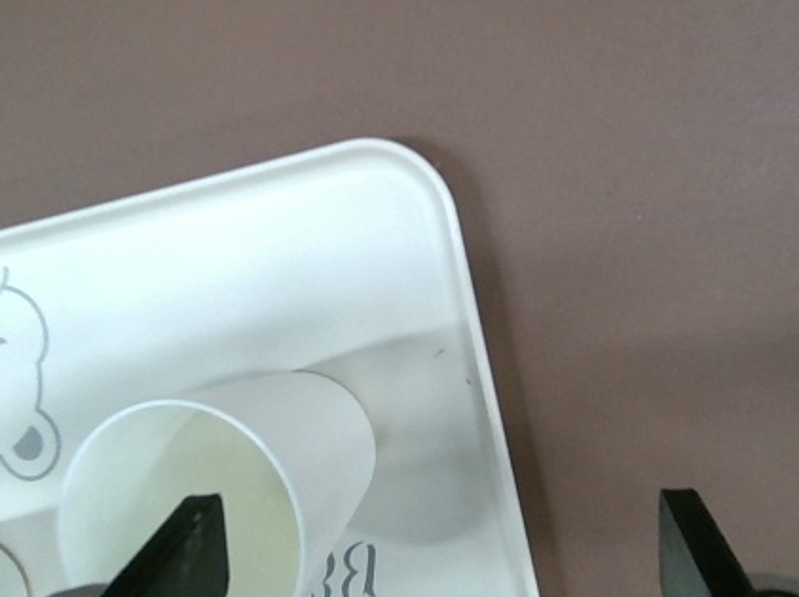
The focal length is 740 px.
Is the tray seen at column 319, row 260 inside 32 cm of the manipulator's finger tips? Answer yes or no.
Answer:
yes
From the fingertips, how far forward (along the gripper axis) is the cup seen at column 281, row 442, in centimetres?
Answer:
3.5
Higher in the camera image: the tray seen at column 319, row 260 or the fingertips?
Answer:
the tray seen at column 319, row 260
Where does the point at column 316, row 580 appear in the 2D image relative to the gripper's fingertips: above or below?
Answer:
below
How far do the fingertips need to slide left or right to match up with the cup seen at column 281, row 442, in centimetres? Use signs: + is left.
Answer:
4.5
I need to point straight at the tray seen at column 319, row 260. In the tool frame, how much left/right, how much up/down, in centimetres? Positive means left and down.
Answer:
5.2, -3.8
